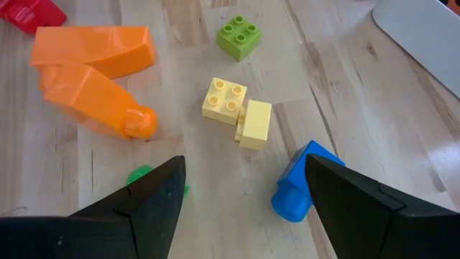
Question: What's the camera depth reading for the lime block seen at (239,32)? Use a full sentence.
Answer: The range from the camera to the lime block seen at (239,32) is 227 mm.

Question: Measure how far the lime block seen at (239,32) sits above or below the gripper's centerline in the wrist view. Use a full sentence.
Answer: The up/down move of the end effector in its own frame that lines it up with the lime block seen at (239,32) is 63 mm up.

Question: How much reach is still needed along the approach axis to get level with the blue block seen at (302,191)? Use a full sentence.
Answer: Along the tool axis, the blue block seen at (302,191) sits beyond the tool tip by 45 mm.

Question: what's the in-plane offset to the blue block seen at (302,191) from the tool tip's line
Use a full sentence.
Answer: You point straight at the blue block seen at (302,191) after moving 42 mm to the right and 45 mm down.

